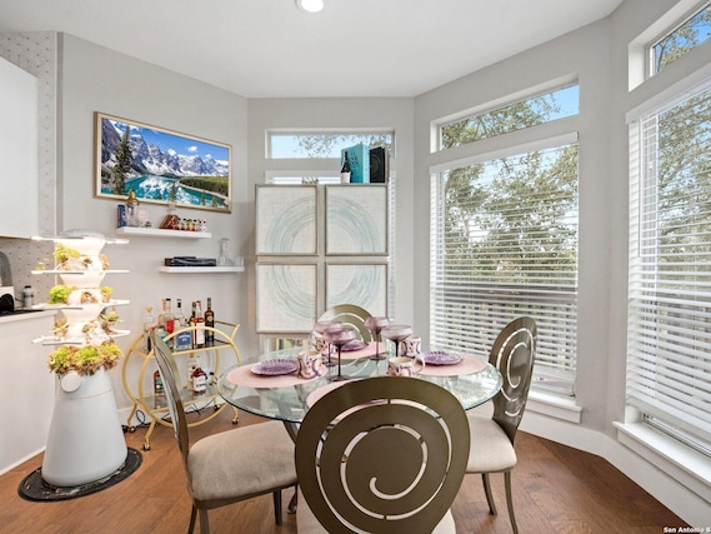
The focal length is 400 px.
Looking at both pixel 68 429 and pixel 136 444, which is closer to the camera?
pixel 68 429

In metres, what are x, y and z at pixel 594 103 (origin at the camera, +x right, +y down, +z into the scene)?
(1.60, -1.10, 2.59)

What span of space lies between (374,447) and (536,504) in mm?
1531

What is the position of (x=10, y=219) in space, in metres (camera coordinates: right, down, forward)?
(-2.18, -0.30, 2.60)

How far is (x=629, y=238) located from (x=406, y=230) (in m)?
1.82

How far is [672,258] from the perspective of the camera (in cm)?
213

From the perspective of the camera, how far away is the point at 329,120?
12.3ft

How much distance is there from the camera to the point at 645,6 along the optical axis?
7.20 feet

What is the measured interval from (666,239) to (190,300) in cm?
347

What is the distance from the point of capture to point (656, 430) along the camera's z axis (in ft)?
7.33

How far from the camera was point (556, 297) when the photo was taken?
283 centimetres

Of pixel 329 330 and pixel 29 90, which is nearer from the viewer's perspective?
pixel 329 330

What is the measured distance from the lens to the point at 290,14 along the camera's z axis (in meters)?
2.53

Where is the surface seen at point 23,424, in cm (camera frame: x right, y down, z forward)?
(-213, 101, 263)

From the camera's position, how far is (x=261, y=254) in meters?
3.39

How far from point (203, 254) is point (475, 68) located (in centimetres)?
280

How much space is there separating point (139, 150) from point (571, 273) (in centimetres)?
342

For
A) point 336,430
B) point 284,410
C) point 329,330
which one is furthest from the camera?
point 329,330

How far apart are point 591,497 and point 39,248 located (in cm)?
383

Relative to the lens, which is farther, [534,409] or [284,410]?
[534,409]

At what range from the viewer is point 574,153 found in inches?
107

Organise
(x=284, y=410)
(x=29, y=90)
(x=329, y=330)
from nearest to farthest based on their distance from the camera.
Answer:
(x=284, y=410) → (x=329, y=330) → (x=29, y=90)

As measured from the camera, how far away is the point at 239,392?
1.61 m
